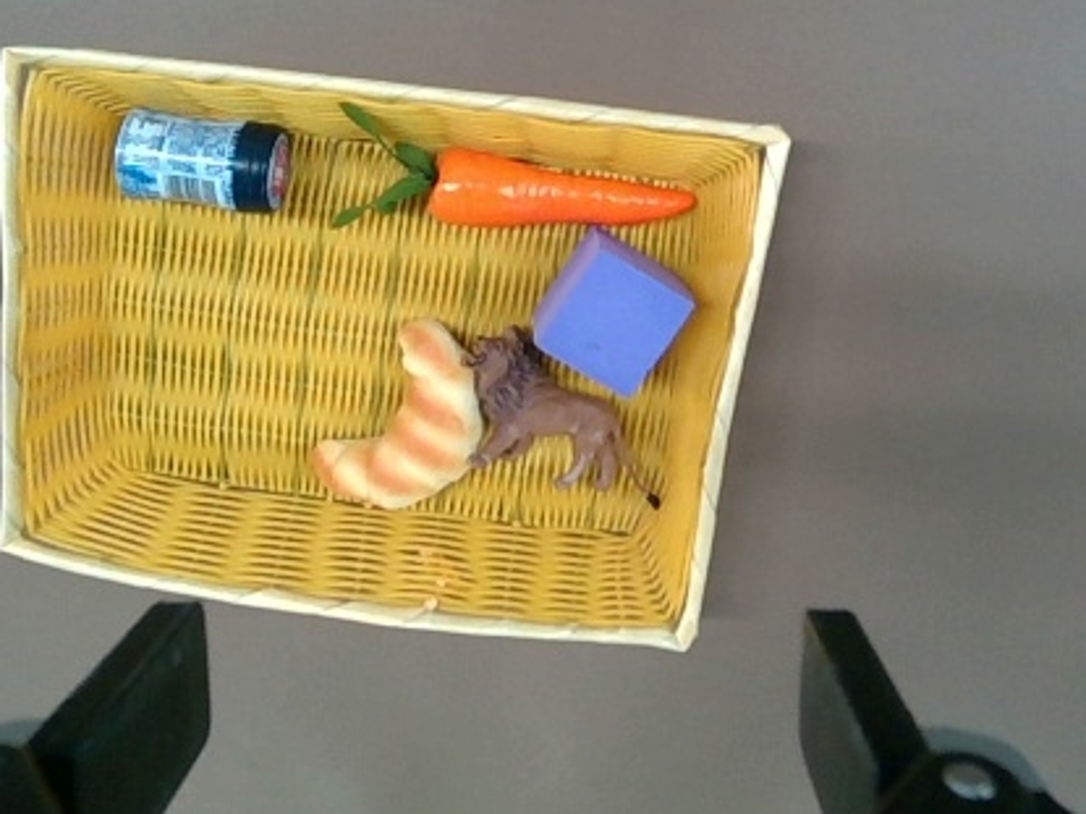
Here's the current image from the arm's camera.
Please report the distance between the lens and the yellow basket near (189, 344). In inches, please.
Around 23.2 in.
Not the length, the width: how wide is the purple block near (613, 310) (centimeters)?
Around 6.7 cm, I'd say.
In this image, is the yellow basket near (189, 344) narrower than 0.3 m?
no
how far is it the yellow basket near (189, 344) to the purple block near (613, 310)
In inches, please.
About 10.0 in apart.
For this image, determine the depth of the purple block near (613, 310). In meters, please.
Maybe 0.530 m.
